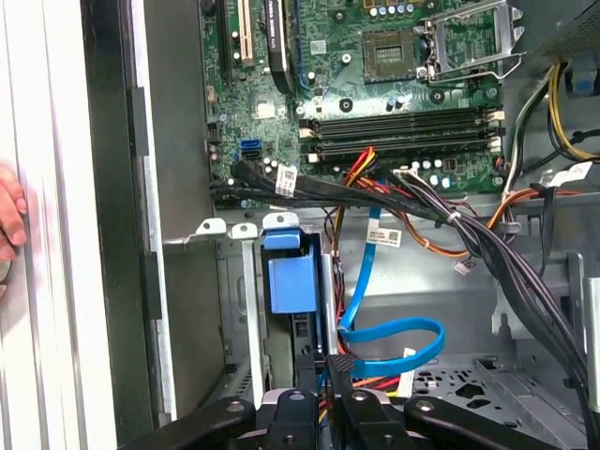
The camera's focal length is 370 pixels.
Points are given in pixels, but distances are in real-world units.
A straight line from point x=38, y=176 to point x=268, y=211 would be 23.1 centimeters long.
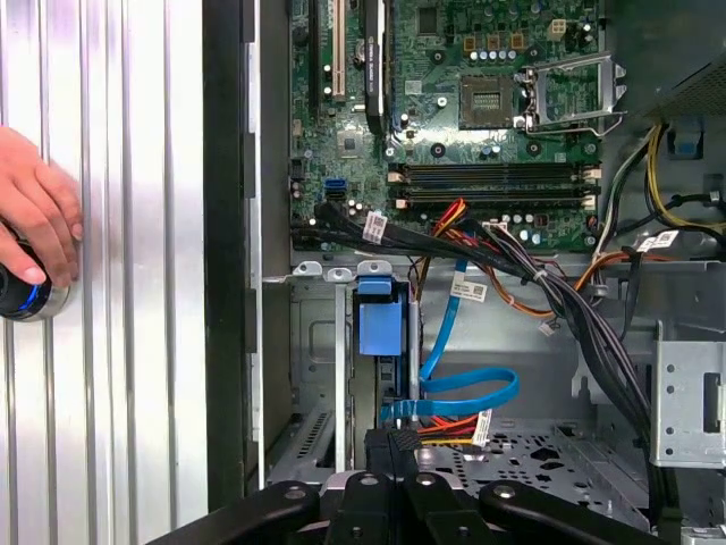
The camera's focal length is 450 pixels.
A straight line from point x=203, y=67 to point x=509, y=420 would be 33.9 centimeters long.
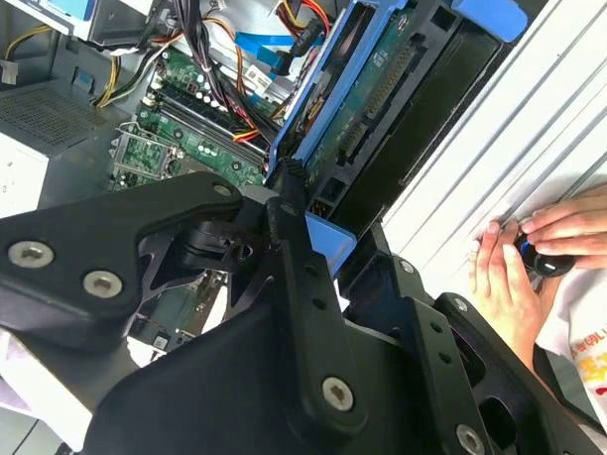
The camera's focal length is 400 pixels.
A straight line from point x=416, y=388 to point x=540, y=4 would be 25.4 centimeters long.
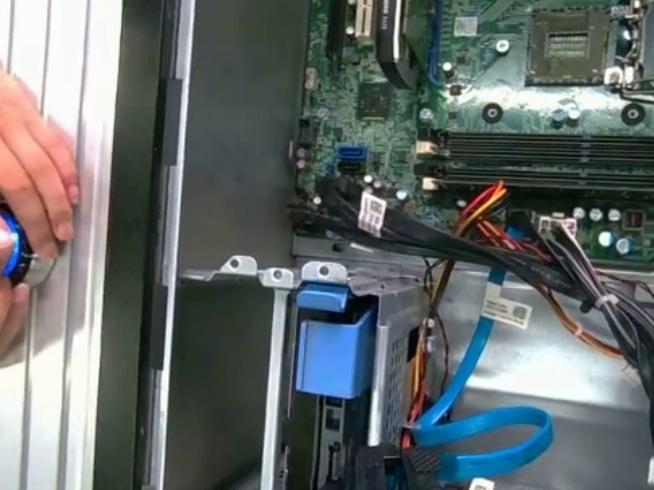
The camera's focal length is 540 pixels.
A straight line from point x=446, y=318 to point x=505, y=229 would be 7.3 centimeters long.
